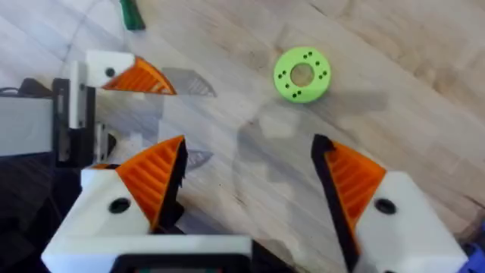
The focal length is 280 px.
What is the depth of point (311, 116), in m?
0.458
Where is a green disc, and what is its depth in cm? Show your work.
Pixel: (305, 55)
Endpoints: (273, 75), (330, 75)
Apparent span = 330 - 273 = 57 px
Physical span ≈ 8.7 cm
Depth = focal length · physical span / apparent span = 280 · 8.7 / 57 = 42.7 cm
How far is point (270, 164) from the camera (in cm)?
47.6
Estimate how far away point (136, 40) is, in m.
0.478
